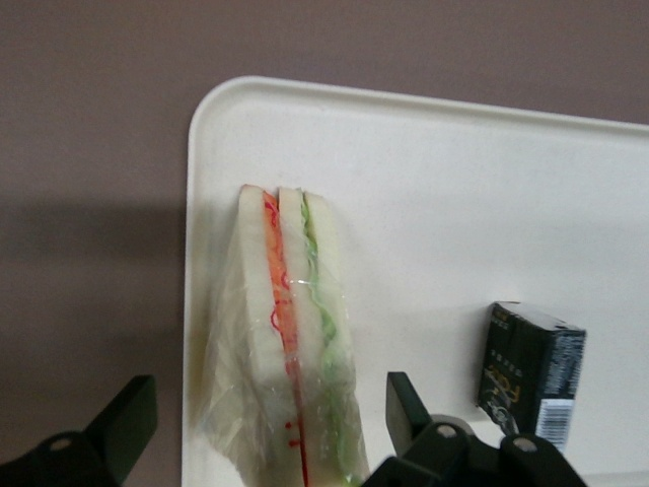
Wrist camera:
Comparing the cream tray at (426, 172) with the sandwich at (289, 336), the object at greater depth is the cream tray.
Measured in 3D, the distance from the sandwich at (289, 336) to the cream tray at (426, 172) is 13 centimeters.
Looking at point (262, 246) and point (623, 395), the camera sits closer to point (262, 246).
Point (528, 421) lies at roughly 20 centimeters from the camera.
